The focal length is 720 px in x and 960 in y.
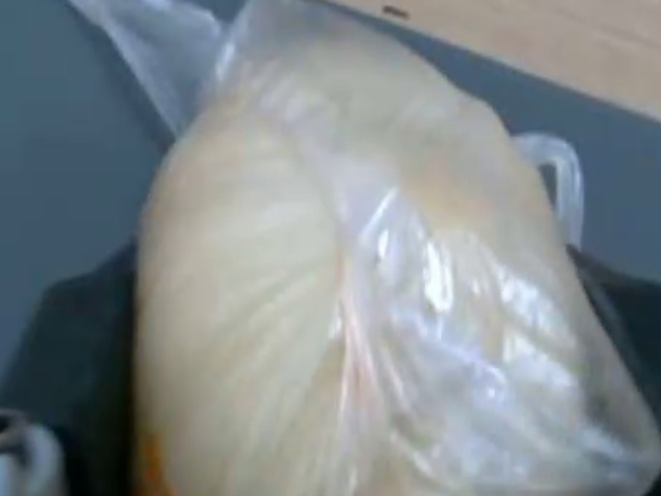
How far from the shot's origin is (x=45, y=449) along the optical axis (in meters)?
0.076

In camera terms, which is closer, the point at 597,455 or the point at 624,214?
the point at 597,455

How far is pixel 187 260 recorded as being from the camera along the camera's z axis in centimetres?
9.3

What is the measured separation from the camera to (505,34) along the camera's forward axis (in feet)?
0.644

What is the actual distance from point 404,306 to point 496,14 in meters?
0.131

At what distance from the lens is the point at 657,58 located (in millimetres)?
203

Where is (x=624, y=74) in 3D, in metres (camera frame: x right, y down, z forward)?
(0.077, -0.034, 0.196)

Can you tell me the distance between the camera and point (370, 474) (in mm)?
80

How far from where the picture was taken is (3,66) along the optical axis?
0.505 ft

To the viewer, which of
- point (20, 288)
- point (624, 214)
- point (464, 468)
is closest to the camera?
point (464, 468)

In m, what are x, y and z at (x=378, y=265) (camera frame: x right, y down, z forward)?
(0.006, 0.002, 0.089)

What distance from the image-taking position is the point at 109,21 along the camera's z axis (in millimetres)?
167

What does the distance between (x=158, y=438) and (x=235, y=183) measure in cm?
2.7

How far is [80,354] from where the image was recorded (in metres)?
0.087

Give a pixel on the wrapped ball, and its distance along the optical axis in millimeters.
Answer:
[370, 397], 82 millimeters

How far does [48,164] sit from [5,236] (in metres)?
0.017

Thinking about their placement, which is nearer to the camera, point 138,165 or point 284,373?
point 284,373

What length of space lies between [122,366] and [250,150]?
2.8cm
